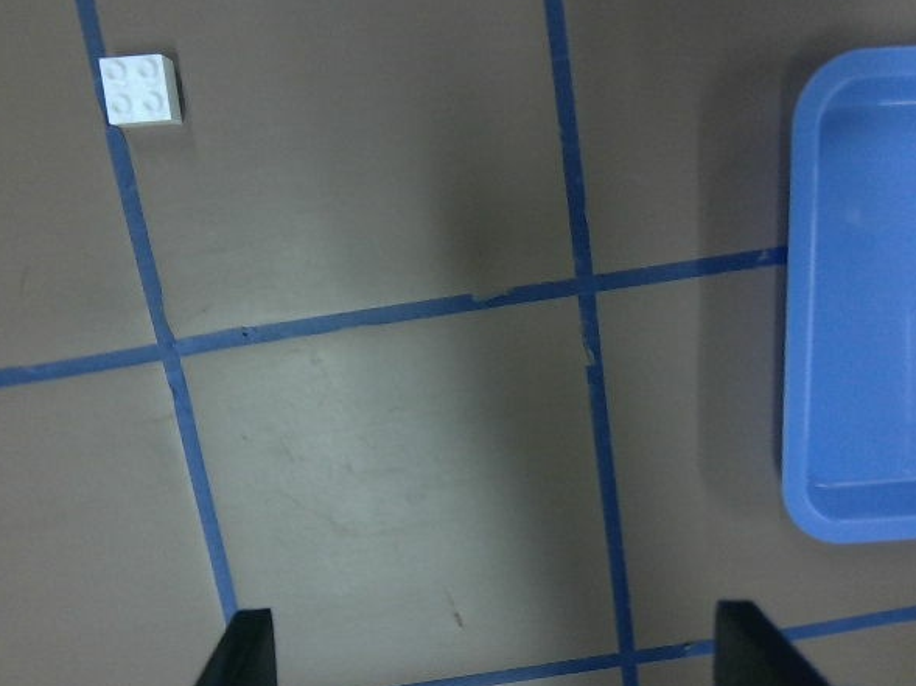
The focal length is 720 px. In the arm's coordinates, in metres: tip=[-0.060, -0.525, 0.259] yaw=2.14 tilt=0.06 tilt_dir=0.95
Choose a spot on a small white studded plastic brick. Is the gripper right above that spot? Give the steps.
Small white studded plastic brick: pixel (140, 83)
Where the gripper would land: (447, 384)
Gap right in the image ~ -0.155 m
Gap up in the image ~ 0.166 m
Image right, in the arm's axes = (cos(yaw), sin(yaw)) = (cos(2.14), sin(2.14)) = (-0.539, 0.842)
Image up, in the arm's axes = (-sin(yaw), cos(yaw)) = (-0.842, -0.539)
Move = gap right * image right + gap up * image up = -0.155 * (-0.539, 0.842) + 0.166 * (-0.842, -0.539) = (-0.056, -0.220) m
Goal = tip + move = (-0.060, -0.525) + (-0.056, -0.220) = (-0.116, -0.745) m
Distance to move = sqrt((-0.056)**2 + (-0.220)**2) = 0.227 m
Lined up (within 0.02 m)? 0.227 >= 0.02, so no
